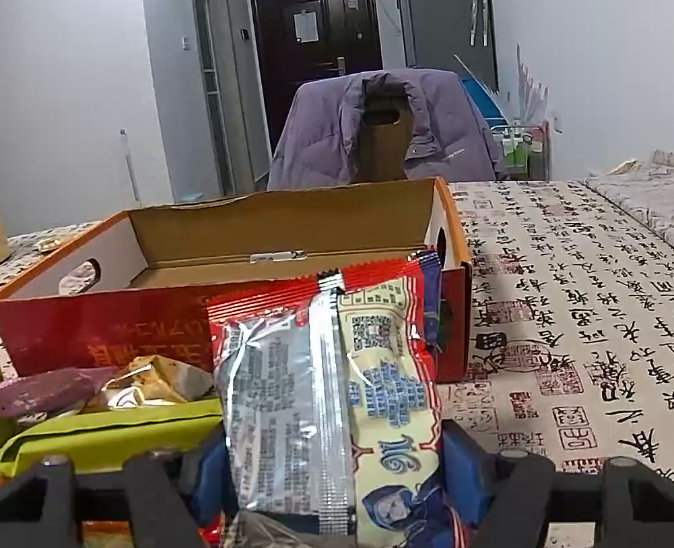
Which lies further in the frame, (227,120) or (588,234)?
(227,120)

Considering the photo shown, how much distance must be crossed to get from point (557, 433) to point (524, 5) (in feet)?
7.686

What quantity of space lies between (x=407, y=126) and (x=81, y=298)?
1.085 m

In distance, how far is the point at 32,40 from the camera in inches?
99.02

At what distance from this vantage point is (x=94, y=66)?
257.9 centimetres

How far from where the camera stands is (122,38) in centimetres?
251.8

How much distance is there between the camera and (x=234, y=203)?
1.592ft

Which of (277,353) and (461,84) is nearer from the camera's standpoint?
(277,353)

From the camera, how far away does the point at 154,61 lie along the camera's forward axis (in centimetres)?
263.7

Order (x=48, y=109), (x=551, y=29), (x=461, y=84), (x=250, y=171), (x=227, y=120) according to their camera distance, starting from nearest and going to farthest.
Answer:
(x=461, y=84) → (x=551, y=29) → (x=48, y=109) → (x=227, y=120) → (x=250, y=171)

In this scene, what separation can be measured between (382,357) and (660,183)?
67.3 cm

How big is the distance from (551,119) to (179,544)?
84.04 inches

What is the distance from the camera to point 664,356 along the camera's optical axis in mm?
266

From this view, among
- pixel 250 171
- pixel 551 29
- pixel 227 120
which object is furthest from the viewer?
pixel 250 171

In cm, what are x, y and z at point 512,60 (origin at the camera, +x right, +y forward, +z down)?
(92.9, 240.6, -115.9)

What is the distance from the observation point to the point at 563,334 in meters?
0.308

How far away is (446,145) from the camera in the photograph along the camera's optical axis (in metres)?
1.212

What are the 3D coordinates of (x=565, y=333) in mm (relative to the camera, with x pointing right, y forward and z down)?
(152, 307, 38)

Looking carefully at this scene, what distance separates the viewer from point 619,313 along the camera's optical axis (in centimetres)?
32.3

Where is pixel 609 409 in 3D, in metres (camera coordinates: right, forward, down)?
(0.145, 0.232, 0.070)

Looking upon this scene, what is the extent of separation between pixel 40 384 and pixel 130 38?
2896mm

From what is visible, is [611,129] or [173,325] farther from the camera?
[611,129]

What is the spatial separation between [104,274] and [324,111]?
93.4 centimetres
